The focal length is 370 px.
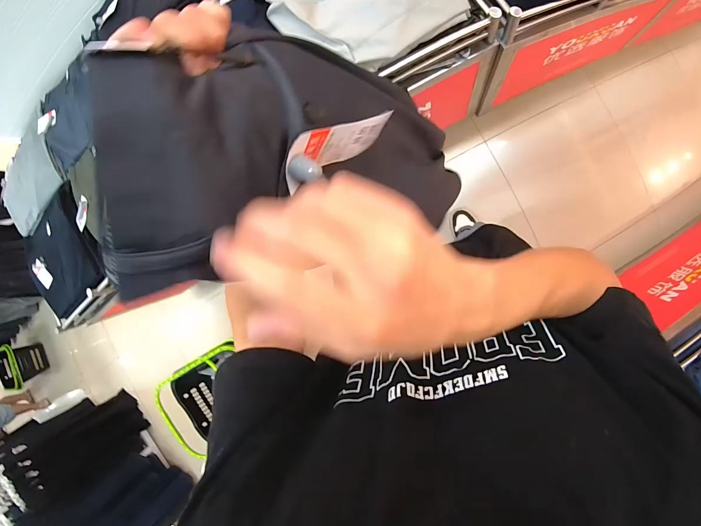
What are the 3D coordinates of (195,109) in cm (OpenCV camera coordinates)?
(-7.7, -7.6, 15.8)

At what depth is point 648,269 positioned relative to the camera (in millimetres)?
909

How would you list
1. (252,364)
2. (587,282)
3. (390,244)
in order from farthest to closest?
(252,364), (587,282), (390,244)

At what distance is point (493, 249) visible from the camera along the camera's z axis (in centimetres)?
50.3

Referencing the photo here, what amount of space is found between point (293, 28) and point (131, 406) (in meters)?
2.283

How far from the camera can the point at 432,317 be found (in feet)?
0.594

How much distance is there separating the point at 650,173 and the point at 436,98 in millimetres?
1027

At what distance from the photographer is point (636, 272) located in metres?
0.942

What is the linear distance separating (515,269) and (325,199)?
5.71 inches

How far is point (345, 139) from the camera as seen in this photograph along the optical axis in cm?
24.2

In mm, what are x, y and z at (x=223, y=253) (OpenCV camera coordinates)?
(-60, -5, 163)

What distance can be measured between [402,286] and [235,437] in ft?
0.635

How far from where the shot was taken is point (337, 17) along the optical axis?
535mm

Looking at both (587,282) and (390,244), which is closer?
(390,244)

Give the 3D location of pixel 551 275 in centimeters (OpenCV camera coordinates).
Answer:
(15.3, 1.0, 24.8)

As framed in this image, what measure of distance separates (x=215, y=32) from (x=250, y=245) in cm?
13.6

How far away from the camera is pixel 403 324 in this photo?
0.544 ft

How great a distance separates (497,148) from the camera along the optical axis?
1.252 meters

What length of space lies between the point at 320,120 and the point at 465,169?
3.839 ft

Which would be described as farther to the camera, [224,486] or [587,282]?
[587,282]

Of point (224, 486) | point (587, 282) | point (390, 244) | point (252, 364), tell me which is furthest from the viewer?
point (252, 364)

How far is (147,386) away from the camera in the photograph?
6.389 feet
